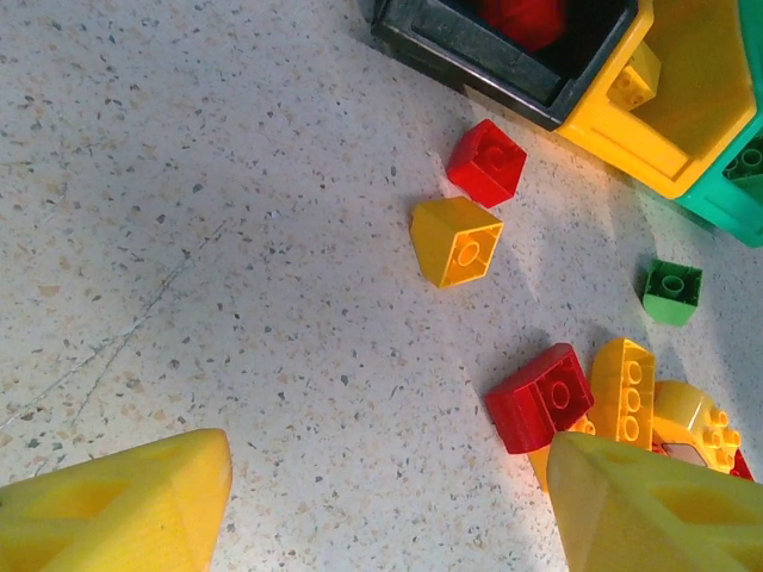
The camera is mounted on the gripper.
Operator: If the tilted red brick at (539,397) were moved to the other side of the green brick at (674,292), which way would it travel in the picture, right or left?
Robot: Right
Operator: If this camera image were flipped horizontally twice, which side of the green brick at (674,292) would the small yellow brick at (456,242) be on: right or left?
Robot: Left
Operator: Measuring each object's horizontal distance from the right edge of the image, which is farther, the long yellow brick at (622,379) or the small yellow brick at (456,242)?
Robot: The small yellow brick
Operator: If this image were rotated 180 degrees, which side of the small red brick at (488,161) would the gripper be on, right or left?
Robot: Right
Operator: With a barrier placed midway between the long yellow brick at (622,379) and the small red brick at (488,161), which side of it in the image, right or left, would the arm reach to grab the small red brick at (488,161)?
Robot: Left
Operator: Scanning the image from left to right, would you reach the tilted red brick at (539,397) after or before the gripper?
Robot: After
